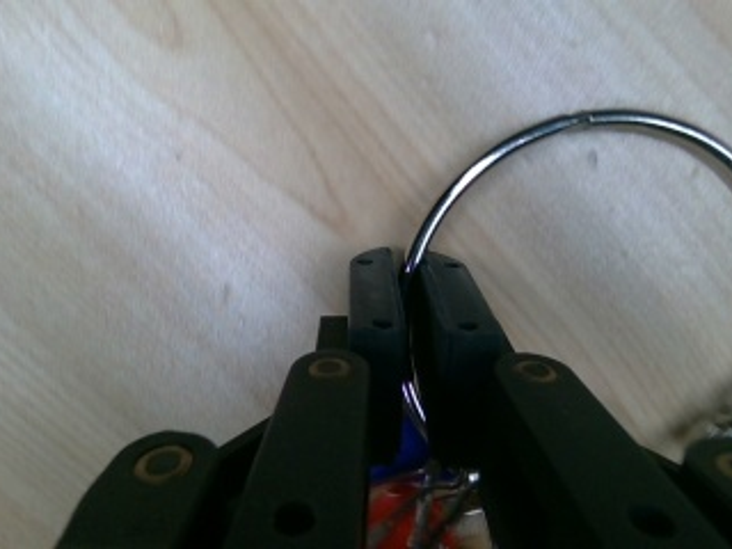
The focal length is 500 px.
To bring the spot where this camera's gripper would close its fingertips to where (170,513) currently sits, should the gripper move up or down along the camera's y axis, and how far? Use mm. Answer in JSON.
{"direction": "down", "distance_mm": 18}

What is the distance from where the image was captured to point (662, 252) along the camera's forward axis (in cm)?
11.0

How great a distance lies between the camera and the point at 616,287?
111mm

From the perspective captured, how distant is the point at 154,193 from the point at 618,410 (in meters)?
0.12

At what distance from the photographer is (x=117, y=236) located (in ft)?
0.35

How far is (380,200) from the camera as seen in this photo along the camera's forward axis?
106 millimetres

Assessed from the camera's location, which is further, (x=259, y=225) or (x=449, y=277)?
(x=259, y=225)

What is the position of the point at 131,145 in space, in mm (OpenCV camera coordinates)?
(-49, -27, 102)

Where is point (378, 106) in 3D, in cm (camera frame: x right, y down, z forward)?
(0.3, -3.4, 10.2)

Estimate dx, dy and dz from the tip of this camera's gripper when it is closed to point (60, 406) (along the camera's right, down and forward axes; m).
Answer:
(-0.079, 0.024, 0.001)

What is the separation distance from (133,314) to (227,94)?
5.2 cm

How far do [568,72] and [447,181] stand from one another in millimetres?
33

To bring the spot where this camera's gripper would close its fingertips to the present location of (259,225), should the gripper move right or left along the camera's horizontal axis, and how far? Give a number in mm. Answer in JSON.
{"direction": "left", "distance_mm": 31}

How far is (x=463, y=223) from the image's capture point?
0.11 meters

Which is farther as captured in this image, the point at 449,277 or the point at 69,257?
the point at 69,257

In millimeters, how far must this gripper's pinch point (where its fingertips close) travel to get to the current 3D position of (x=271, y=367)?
33

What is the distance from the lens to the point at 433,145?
0.340ft

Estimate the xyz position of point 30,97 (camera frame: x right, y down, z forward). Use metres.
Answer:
(-0.068, -0.036, 0.100)

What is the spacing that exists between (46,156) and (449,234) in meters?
0.09

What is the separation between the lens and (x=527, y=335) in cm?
11.3

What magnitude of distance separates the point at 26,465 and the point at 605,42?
6.28 inches

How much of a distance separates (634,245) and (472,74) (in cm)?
5.2

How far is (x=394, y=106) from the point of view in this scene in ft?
0.33

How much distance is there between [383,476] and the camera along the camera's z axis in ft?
0.32
